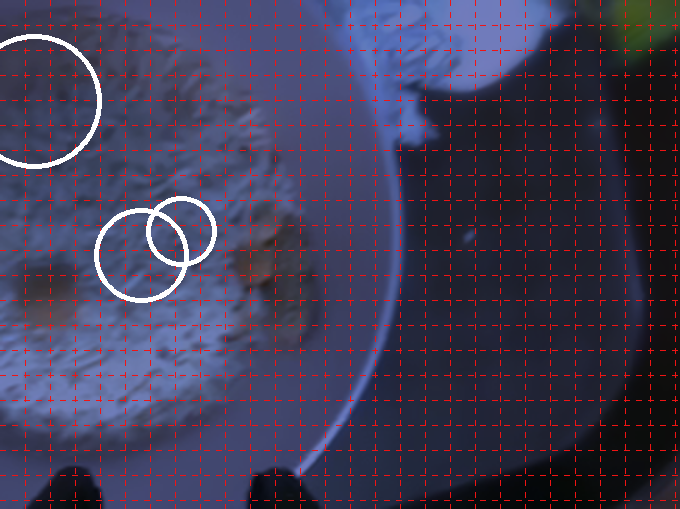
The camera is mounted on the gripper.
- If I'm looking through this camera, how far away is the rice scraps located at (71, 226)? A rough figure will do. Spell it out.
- Sixteen centimetres
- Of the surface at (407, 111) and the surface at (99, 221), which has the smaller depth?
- The surface at (99, 221)
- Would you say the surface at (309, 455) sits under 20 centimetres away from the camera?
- Yes
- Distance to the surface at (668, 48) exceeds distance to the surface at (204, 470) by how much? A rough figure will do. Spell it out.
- Four centimetres
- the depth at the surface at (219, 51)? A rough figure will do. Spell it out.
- Sixteen centimetres
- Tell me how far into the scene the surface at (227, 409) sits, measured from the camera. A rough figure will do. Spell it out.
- Seventeen centimetres
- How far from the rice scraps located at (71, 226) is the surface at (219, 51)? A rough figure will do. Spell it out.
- Five centimetres
